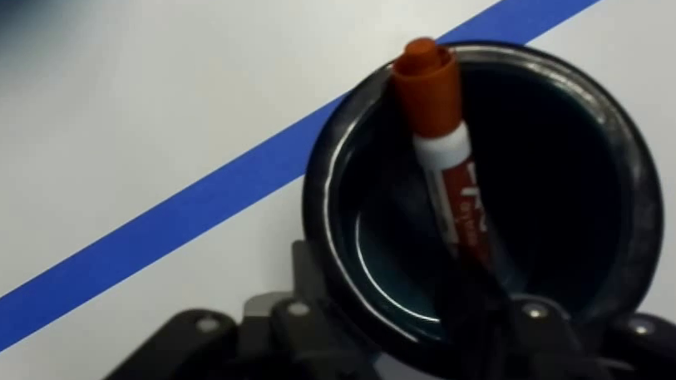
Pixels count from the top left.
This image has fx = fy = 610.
pixel (146, 269) distance to camera: 28 cm
the marker @ (451, 189) depth: 20 cm
pixel (49, 130) distance to camera: 30 cm
pixel (318, 336) range from camera: 12 cm
